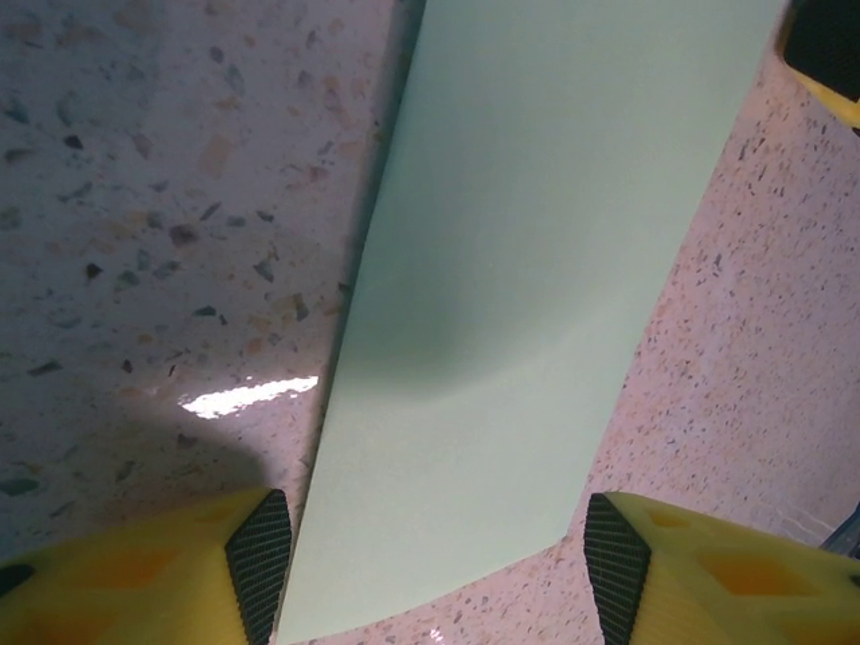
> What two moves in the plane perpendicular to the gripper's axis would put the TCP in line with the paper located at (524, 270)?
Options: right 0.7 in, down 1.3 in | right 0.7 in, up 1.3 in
right 0.7 in, up 1.3 in
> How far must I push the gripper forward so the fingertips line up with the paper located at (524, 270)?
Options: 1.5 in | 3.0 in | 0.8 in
1.5 in
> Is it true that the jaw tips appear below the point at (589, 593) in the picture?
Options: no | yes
no
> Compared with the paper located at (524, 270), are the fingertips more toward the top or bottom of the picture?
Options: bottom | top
bottom
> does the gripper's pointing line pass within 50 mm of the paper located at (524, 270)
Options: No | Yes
Yes
